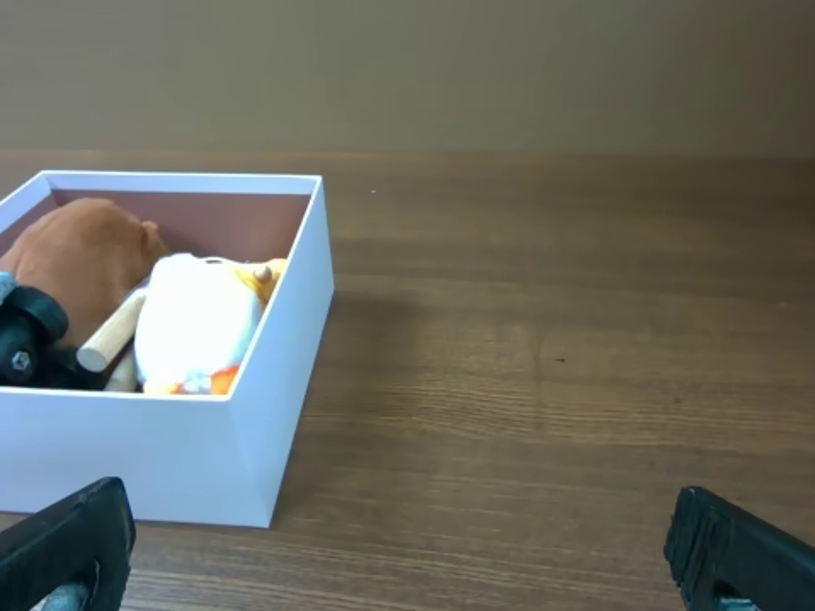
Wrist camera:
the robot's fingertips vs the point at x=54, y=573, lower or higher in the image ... higher
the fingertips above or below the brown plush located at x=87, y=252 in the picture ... below
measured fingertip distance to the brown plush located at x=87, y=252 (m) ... 0.286
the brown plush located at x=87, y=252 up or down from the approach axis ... down
